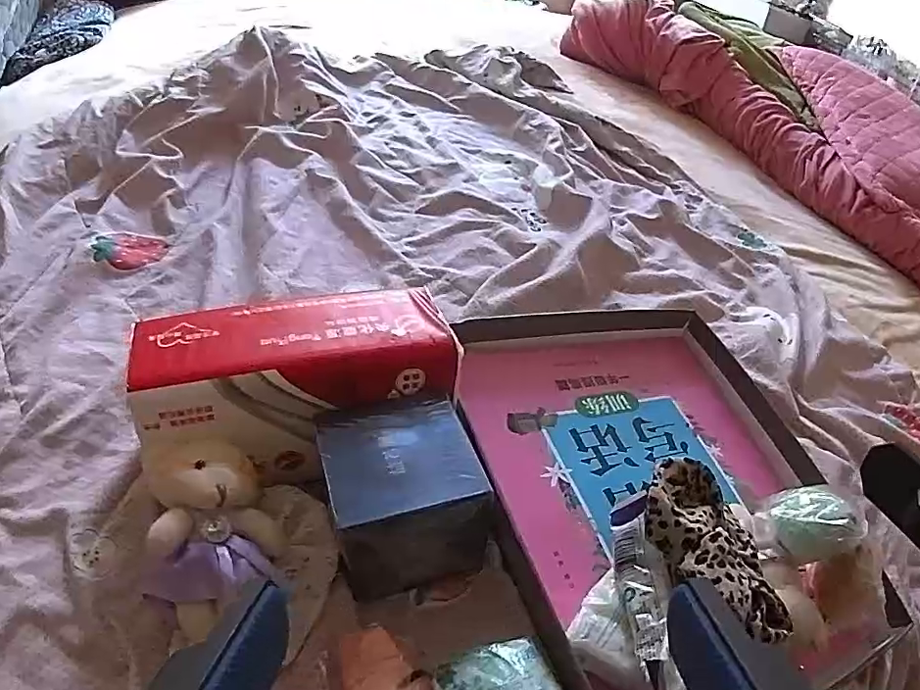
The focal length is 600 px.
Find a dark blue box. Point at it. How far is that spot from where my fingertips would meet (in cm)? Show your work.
Where the fingertips would meet: pixel (480, 584), depth ≈ 13.1 cm
Dark blue box: pixel (409, 486), depth ≈ 27.5 cm
Forward = object depth - fingertip depth = 27.5 - 13.1 = 14.4 cm
Right of the fingertips ≈ -3.3 cm
Down from the fingertips ≈ -0.8 cm
Straight-line distance = √(forward² + right² + down²) = √(14.4² + (-3.3)² + (-0.8)²) = 14.8 cm
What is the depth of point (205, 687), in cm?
7.9
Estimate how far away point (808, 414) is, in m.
0.450
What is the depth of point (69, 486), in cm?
29.1
